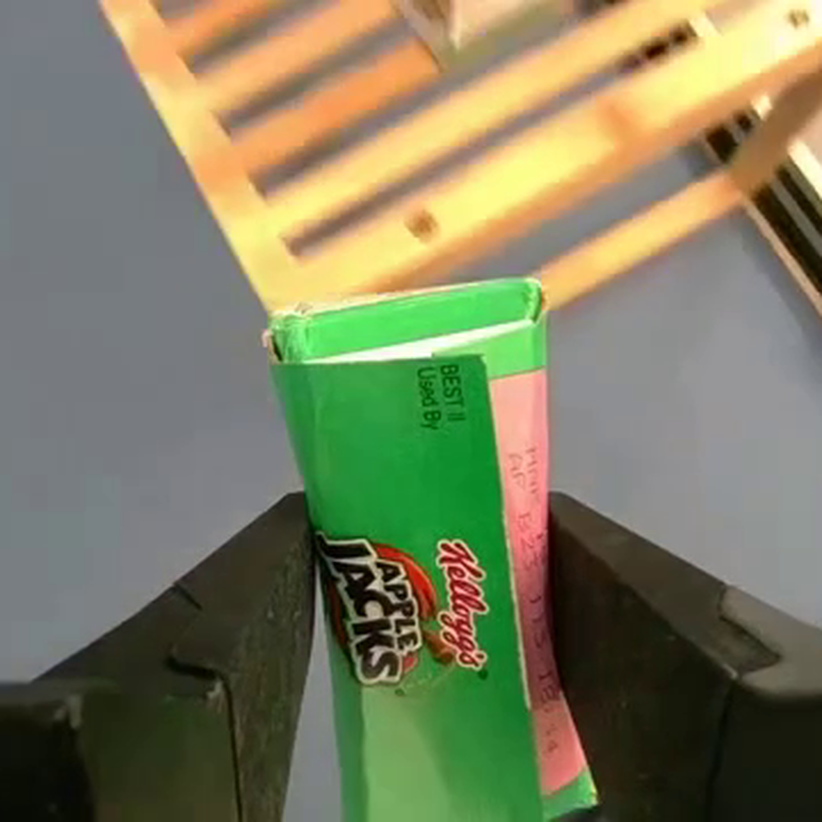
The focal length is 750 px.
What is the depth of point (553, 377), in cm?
40.3
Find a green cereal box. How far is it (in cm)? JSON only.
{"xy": [409, 368], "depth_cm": 9.0}
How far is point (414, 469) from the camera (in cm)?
9.2
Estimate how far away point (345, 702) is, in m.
0.100
